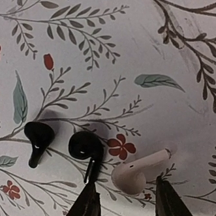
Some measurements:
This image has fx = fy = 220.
<question>What is the remaining forward travel for the fingers to reach the white earbud at pixel (136, 172)?</question>
<answer>1.2 cm</answer>
